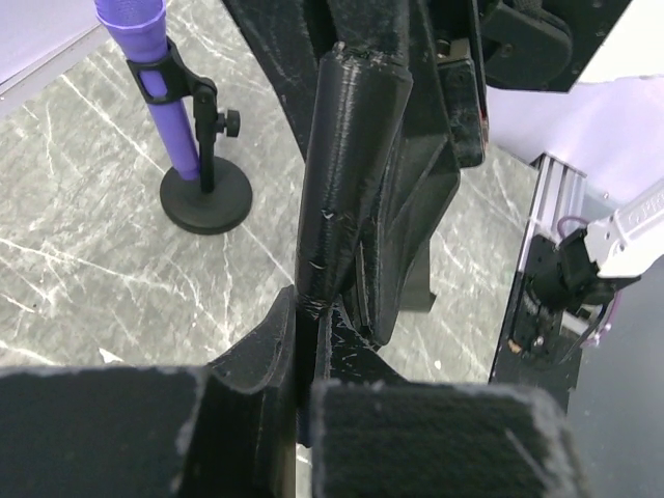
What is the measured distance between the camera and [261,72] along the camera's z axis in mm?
651

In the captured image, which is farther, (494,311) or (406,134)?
(494,311)

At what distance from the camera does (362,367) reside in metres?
0.080

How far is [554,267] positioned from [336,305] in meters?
0.536

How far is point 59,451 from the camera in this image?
3.0 cm

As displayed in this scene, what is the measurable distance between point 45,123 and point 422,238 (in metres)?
0.562

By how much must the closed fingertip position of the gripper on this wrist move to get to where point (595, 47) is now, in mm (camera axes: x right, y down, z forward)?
(131, -115, 41)

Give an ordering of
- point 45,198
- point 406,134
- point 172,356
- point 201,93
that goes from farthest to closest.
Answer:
point 45,198 → point 172,356 → point 201,93 → point 406,134

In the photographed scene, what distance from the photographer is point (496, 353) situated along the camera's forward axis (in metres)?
0.554

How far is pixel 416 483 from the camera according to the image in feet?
0.094

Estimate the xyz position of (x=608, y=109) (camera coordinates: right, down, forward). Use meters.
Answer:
(0.447, -0.229, 0.645)

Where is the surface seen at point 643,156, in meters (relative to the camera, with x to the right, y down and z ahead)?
(0.529, -0.161, 0.679)

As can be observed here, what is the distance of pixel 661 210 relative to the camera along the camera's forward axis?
39.2cm

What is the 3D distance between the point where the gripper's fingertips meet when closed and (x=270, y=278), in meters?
0.367

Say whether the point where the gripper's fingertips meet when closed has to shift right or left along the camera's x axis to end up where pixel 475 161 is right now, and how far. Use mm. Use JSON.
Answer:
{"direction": "right", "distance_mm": 64}

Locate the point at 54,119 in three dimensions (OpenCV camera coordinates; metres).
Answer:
(-0.358, -0.171, 0.520)

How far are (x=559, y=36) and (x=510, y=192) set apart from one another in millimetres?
552

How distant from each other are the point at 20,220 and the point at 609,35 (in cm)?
55.9

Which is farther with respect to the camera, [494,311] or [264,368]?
[494,311]

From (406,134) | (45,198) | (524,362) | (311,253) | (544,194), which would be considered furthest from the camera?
(544,194)

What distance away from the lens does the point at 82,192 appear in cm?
49.1

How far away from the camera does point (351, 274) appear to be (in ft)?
0.426

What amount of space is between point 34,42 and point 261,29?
0.619m

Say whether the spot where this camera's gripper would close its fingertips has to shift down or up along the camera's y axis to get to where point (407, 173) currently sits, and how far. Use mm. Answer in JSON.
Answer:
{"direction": "up", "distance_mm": 44}

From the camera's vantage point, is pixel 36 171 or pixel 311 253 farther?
pixel 36 171

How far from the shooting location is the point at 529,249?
25.18 inches

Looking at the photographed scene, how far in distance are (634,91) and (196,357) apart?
0.725 meters
